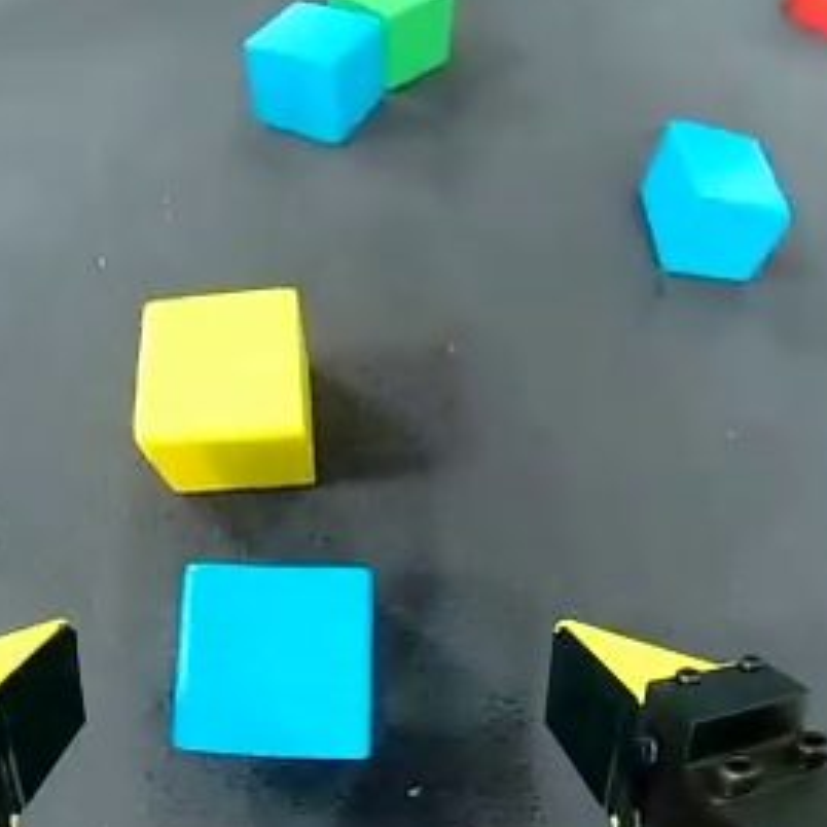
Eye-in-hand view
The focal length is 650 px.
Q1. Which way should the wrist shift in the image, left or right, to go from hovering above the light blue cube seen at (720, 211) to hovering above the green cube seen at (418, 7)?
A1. left

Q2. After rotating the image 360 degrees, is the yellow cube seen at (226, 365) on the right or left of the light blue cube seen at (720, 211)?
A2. left

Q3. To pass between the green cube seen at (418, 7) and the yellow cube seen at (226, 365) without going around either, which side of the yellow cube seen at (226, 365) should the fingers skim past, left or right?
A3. right

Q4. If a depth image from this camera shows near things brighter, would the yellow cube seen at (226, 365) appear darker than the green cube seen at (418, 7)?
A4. no

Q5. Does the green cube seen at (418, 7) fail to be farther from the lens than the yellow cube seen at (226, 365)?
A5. no

